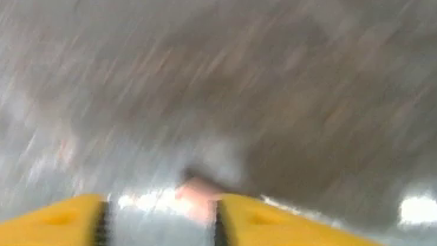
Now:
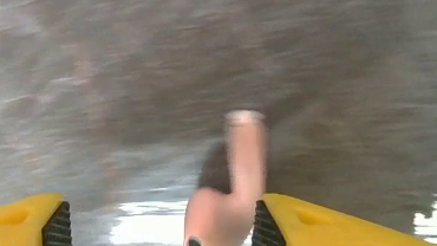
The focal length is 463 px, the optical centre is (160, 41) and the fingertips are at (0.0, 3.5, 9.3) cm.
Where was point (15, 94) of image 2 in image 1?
[7, 157]
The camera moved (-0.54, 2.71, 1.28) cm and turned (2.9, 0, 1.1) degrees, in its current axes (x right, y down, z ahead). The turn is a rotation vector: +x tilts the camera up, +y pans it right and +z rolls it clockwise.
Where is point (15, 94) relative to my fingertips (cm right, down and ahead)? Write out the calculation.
Match in image 1: (7, 157)
Lens distortion: small
Without the rotation = (7, 157) rotated by (-2.9, 0, -1.1) degrees = (7, 185)
Disparity in y = 185 - 94 = 91 px
Pixels from centre = 185 - 41 = 144 px
Depth = (focal length * move down - pixels from centre * move ahead) / disparity = (463 * 2.71 - 144 * 1.28) / 91 = (1254.73 - 184.32) / 91 = 1070.41 / 91 = 11.8 cm
Right of the camera = (x - centre x) * depth / focal length = (15 - 160) * 11.8 / 463 = -3.7 cm
Down from the camera = (y - centre y) * depth / focal length = (94 - 41) * 11.8 / 463 = 1.4 cm
From the fingertips = (right, down, depth) - fingertips = (-3.7, 1.4, 11.8) - (0.0, 3.5, 9.3) = (-3.7, -2.1, 2.5) cm
Would closing now pinch that exact spot? no
